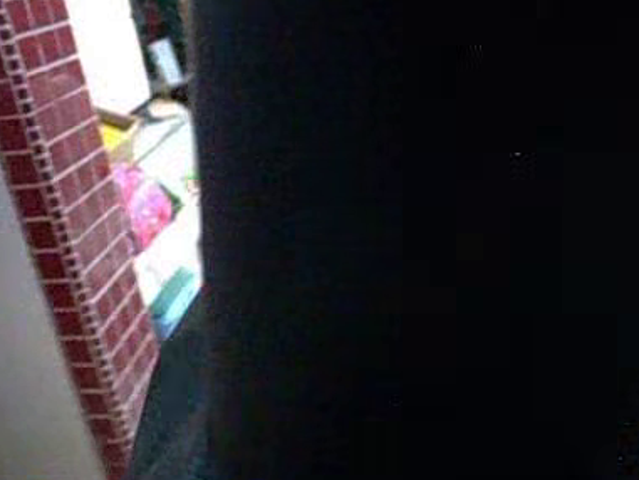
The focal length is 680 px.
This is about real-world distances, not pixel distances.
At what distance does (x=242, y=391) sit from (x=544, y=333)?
1.23 inches

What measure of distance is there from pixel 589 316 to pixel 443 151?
23 mm

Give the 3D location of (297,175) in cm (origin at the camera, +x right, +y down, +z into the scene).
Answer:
(-0.2, -0.6, 6.2)

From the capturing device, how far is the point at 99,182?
3.365 feet

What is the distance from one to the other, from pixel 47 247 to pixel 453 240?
0.953 meters

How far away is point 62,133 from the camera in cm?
93.0

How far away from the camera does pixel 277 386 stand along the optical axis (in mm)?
71

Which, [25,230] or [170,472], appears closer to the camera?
[170,472]

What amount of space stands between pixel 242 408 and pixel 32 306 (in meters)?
1.006

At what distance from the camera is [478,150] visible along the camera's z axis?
2.37 inches

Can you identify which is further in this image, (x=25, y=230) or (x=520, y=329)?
(x=25, y=230)

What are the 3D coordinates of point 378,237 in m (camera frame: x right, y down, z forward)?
(0.005, 0.000, 0.064)

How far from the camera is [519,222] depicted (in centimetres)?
6.3

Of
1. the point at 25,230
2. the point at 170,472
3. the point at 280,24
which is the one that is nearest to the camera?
the point at 280,24

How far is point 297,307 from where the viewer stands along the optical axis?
6.8 centimetres

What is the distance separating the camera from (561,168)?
2.42 inches

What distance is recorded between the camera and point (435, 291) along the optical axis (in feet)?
0.217

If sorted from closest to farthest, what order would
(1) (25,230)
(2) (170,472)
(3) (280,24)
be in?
(3) (280,24), (2) (170,472), (1) (25,230)

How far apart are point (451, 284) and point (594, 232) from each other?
1.4cm

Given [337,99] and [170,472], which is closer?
[337,99]

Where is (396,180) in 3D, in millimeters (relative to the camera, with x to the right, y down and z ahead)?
(7, -5, 61)

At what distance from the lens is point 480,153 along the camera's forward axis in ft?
0.198

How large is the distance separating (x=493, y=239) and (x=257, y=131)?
2.4 centimetres
